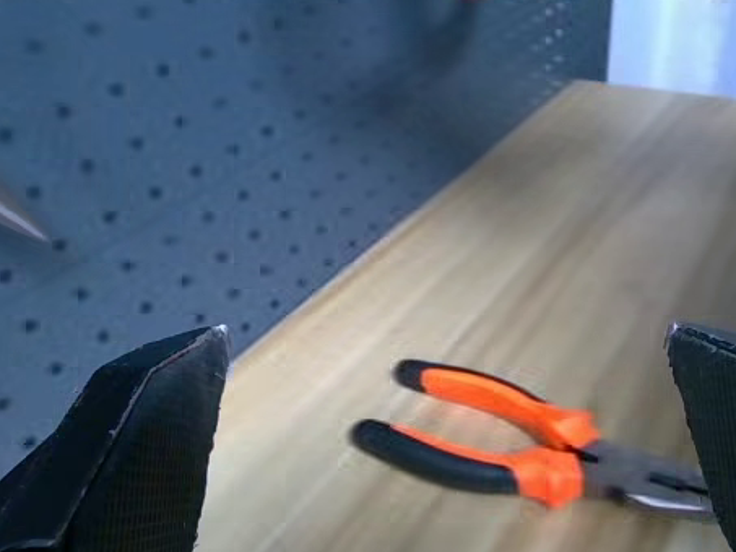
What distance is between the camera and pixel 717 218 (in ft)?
1.343

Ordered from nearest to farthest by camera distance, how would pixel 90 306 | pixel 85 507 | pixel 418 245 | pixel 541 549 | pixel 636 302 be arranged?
pixel 85 507, pixel 541 549, pixel 90 306, pixel 636 302, pixel 418 245

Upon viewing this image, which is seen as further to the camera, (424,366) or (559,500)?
(424,366)

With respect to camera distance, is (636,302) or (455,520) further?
(636,302)

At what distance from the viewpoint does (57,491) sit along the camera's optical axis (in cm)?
6.2

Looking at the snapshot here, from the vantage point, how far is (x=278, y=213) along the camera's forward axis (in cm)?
36.7

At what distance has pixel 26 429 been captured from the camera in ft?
0.916

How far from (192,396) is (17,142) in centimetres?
19.8

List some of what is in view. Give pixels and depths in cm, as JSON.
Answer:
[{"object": "pliers", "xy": [535, 452], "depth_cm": 26.3}]

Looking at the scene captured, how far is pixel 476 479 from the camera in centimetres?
26.2

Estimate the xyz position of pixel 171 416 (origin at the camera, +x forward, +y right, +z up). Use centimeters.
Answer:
(8.0, -2.4, -1.7)

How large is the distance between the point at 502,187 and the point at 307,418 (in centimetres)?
24.5

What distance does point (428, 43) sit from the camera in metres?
0.429

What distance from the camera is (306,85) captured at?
354 mm

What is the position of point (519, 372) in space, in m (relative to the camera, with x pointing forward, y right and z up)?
(0.325, 0.077, -0.050)

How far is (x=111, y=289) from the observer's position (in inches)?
11.55

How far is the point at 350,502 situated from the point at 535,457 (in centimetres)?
8.3
